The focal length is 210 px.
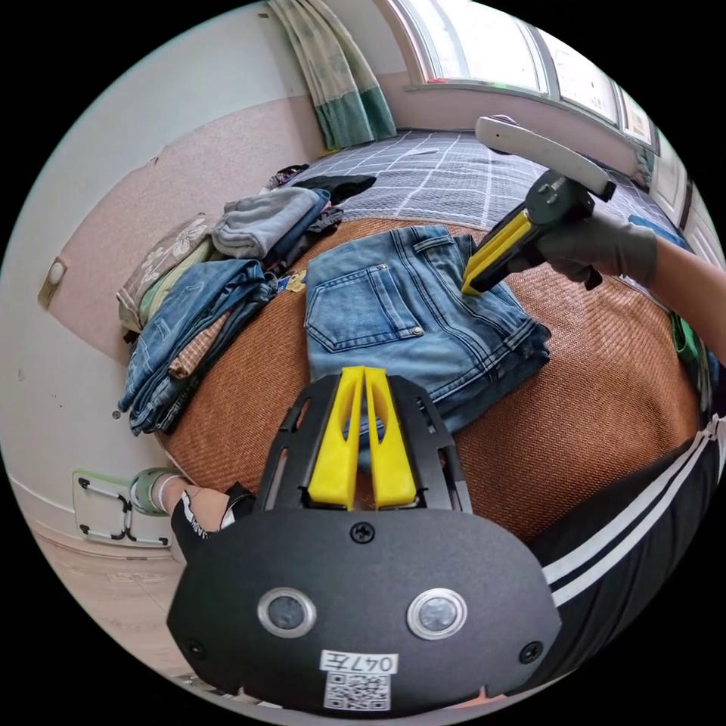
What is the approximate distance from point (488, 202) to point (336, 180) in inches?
40.23

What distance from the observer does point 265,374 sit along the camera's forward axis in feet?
2.128

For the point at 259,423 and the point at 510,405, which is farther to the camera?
the point at 259,423

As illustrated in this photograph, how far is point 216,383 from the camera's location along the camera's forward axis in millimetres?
690

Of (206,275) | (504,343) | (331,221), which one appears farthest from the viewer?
(331,221)

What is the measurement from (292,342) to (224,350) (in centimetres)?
33.5

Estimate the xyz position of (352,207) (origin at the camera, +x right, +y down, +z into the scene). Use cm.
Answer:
(-7.1, -91.8, 100.3)

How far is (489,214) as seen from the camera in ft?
2.470

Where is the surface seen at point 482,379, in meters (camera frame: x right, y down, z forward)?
(0.277, 0.024, 0.455)

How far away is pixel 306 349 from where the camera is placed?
2.134 ft

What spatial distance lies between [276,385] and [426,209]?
3.406 ft

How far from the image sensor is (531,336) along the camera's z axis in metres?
0.445

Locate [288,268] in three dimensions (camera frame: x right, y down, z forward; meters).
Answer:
(-0.362, -0.472, 0.899)

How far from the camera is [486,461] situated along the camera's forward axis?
1.331 ft

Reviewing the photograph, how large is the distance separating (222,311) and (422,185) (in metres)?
1.324

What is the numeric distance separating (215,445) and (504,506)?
857 mm

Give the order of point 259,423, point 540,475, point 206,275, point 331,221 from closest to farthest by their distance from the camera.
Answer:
1. point 540,475
2. point 259,423
3. point 206,275
4. point 331,221

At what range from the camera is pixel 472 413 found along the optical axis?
453mm

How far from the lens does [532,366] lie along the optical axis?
0.457 m

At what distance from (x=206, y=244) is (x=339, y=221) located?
0.923 meters

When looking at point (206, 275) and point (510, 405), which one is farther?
point (206, 275)

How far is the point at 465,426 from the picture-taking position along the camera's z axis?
0.453 m
